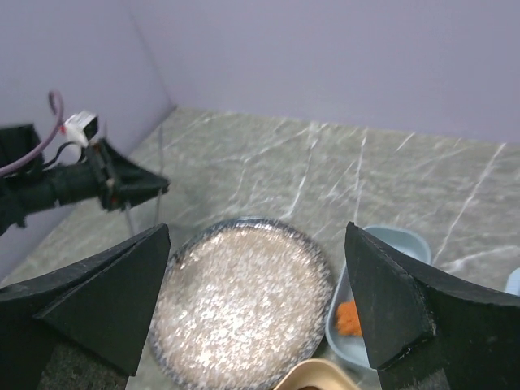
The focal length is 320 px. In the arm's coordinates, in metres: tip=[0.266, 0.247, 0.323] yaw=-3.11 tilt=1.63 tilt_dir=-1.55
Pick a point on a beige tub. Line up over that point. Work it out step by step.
Beige tub: at (322, 374)
Where the gripper would land: (325, 388)
Offset right in the picture ≈ -0.002 m
Offset up in the picture ≈ 0.012 m
Picture right, in the arm's axes = (cos(yaw), sin(yaw)) = (cos(-3.11), sin(-3.11)) = (-1.000, -0.032)
Picture up, in the arm's axes = (-sin(yaw), cos(yaw)) = (0.032, -1.000)
Move = offset right * picture right + offset up * picture up = -0.002 * (-1.000, -0.032) + 0.012 * (0.032, -1.000) = (0.002, -0.012) m
New position = tip + move = (0.266, 0.247) + (0.002, -0.012) = (0.268, 0.235) m
Length of the move = sqrt(0.002^2 + (-0.012)^2) = 0.012 m
Already lined up (within 0.02 m)? 0.012 < 0.02, so yes
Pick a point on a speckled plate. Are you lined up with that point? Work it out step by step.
Speckled plate: at (246, 292)
Where the gripper would land: (325, 388)
Offset right in the picture ≈ -0.101 m
Offset up in the picture ≈ 0.126 m
Picture right, in the arm's axes = (cos(yaw), sin(yaw)) = (cos(-3.11), sin(-3.11)) = (-1.000, -0.032)
Picture up, in the arm's axes = (-sin(yaw), cos(yaw)) = (0.032, -1.000)
Move = offset right * picture right + offset up * picture up = -0.101 * (-1.000, -0.032) + 0.126 * (0.032, -1.000) = (0.105, -0.123) m
New position = tip + move = (0.266, 0.247) + (0.105, -0.123) = (0.371, 0.124) m
Length of the move = sqrt(0.105^2 + (-0.123)^2) = 0.162 m
Lined up (within 0.02 m)? 0.162 >= 0.02, so no
